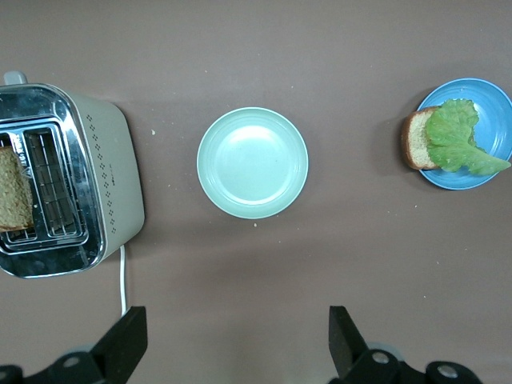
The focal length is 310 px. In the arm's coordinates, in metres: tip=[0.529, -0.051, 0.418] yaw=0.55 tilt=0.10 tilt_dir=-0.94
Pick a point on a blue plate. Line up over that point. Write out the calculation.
Blue plate: pixel (253, 152)
Spot straight below the gripper: (250, 186)
Gap right in the picture ~ 0.006 m
Gap up in the picture ~ 0.063 m
Picture right, in the arm's axes = (cos(yaw), sin(yaw)) = (cos(0.55), sin(0.55)) = (0.853, 0.523)
Picture up, in the arm's axes = (-sin(yaw), cos(yaw)) = (-0.523, 0.853)
Move = gap right * picture right + gap up * picture up = 0.006 * (0.853, 0.523) + 0.063 * (-0.523, 0.853) = (-0.028, 0.057) m
Goal = tip + move = (0.529, -0.051) + (-0.028, 0.057) = (0.501, 0.006) m
Length of the move = sqrt((-0.028)**2 + 0.057**2) = 0.064 m
Lined up to begin with (within 0.02 m)? 0.064 >= 0.02, so no
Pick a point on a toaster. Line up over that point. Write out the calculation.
Toaster: pixel (70, 140)
Spot straight below the gripper: (250, 186)
Gap right in the picture ~ -0.221 m
Gap up in the picture ~ 0.092 m
Picture right, in the arm's axes = (cos(yaw), sin(yaw)) = (cos(0.55), sin(0.55)) = (0.853, 0.523)
Picture up, in the arm's axes = (-sin(yaw), cos(yaw)) = (-0.523, 0.853)
Move = gap right * picture right + gap up * picture up = -0.221 * (0.853, 0.523) + 0.092 * (-0.523, 0.853) = (-0.237, -0.037) m
Goal = tip + move = (0.529, -0.051) + (-0.237, -0.037) = (0.292, -0.088) m
Length of the move = sqrt((-0.237)**2 + (-0.037)**2) = 0.240 m
Lined up to begin with (within 0.02 m)? 0.240 >= 0.02, so no
